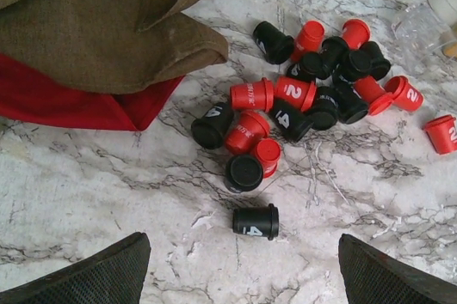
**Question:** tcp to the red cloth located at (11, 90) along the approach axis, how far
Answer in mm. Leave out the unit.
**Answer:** 176

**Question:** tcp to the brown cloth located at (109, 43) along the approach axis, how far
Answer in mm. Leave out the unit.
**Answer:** 232

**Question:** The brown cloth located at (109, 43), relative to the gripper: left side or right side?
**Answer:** left

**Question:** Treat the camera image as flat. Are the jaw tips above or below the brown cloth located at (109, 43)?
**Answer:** below

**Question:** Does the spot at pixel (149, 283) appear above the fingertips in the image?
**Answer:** no

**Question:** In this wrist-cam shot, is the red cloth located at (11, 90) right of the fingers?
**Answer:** no

